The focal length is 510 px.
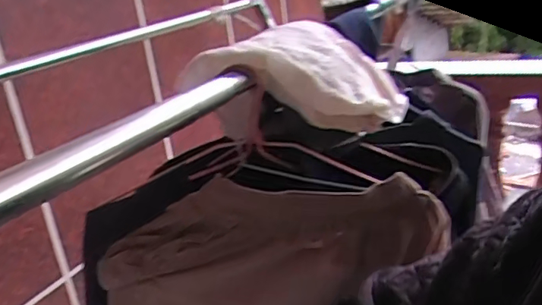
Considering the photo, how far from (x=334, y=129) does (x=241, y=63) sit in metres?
0.13

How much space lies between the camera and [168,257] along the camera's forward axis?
540 mm

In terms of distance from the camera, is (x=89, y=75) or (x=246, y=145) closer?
(x=246, y=145)

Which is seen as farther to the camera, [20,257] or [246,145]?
[20,257]

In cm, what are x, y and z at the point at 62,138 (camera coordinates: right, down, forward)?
(-44.1, -3.0, 107.4)

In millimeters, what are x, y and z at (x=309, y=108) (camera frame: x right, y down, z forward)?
(40, -46, 525)

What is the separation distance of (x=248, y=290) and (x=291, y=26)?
29.5cm

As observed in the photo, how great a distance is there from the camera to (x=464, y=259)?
0.33 m

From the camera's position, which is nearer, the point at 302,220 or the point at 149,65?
the point at 302,220

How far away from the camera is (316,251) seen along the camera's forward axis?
525 mm

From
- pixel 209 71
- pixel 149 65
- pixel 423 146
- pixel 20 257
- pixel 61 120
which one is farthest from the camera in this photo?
pixel 149 65

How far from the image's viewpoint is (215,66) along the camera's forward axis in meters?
0.50

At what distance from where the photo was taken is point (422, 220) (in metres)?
0.50

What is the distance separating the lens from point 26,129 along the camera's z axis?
0.98 metres

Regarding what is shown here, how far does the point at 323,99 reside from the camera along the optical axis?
522 mm

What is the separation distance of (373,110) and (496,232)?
0.812 ft

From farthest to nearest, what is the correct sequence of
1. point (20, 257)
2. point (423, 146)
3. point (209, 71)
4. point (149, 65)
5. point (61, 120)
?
point (149, 65), point (61, 120), point (20, 257), point (423, 146), point (209, 71)

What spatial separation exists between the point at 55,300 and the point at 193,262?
0.63 meters

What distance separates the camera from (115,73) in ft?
3.82

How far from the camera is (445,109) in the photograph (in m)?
0.80

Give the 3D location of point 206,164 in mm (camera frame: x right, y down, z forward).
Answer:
(-70, 13, 554)

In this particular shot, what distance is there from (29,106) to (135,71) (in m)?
0.31

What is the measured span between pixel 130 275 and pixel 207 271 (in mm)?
84
